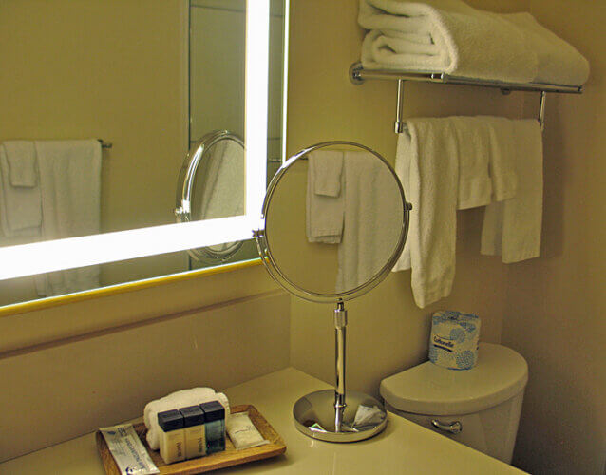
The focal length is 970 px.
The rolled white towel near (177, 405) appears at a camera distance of 1.5 meters.
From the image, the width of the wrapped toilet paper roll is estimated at 0.1 meters.
